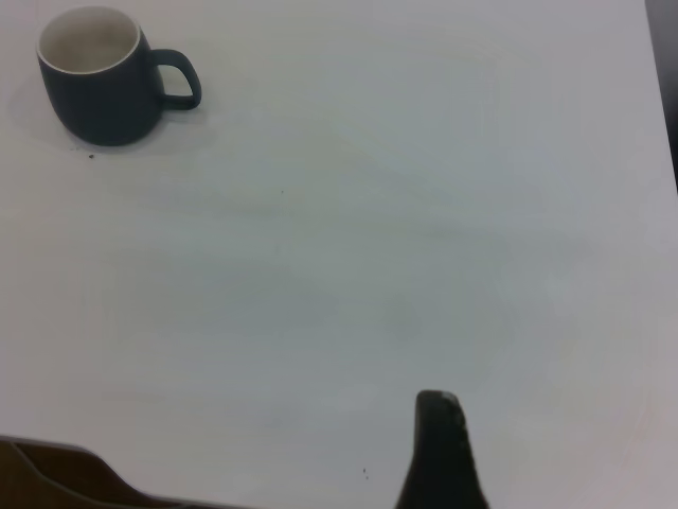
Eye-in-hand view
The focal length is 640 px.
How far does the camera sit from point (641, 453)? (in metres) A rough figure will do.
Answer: Roughly 0.46 m
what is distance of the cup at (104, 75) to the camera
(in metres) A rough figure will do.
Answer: Roughly 0.50 m
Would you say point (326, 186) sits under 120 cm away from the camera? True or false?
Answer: True
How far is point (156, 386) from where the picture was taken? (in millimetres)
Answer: Roughly 477 mm
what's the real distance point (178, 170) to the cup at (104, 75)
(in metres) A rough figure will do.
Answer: Roughly 0.10 m
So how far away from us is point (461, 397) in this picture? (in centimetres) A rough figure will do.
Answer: Roughly 48 cm
